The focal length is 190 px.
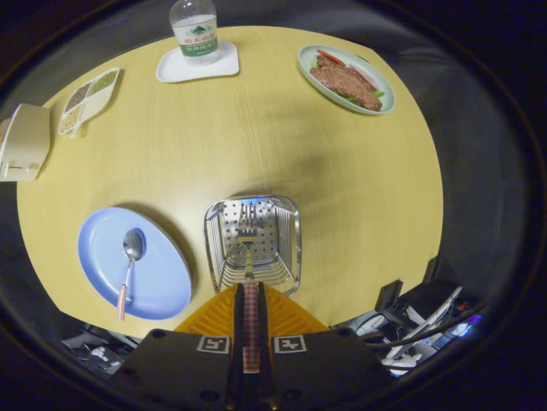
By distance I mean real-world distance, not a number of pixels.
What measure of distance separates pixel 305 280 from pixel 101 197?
0.36 m

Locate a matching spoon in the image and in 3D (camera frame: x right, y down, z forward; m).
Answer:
(130, 269), at (-0.222, 0.113, 0.212)

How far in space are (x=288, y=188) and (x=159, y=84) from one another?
0.962ft

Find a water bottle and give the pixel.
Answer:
(195,28)

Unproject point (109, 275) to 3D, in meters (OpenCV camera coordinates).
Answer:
(-0.277, 0.137, 0.203)

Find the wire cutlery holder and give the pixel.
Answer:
(252,242)

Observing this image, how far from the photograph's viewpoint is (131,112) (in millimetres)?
198

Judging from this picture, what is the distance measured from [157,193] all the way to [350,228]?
0.29m

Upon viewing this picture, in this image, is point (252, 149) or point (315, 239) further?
point (315, 239)

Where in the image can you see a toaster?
[21,143]

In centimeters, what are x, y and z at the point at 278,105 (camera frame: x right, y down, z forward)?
(1.1, -17.1, 24.2)

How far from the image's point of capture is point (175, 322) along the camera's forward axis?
23.7cm

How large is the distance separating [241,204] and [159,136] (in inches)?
6.62

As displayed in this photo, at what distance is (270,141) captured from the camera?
0.806ft

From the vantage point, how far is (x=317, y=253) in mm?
270

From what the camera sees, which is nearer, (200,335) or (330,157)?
(200,335)

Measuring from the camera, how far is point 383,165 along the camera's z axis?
0.28m

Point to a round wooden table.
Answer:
(239, 149)

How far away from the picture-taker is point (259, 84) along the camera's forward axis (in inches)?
9.19

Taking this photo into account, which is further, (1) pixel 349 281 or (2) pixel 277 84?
(1) pixel 349 281

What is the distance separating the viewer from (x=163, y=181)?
0.735 ft

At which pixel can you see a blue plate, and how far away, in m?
[159, 286], 0.223 m

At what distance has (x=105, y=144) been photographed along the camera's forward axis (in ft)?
0.64
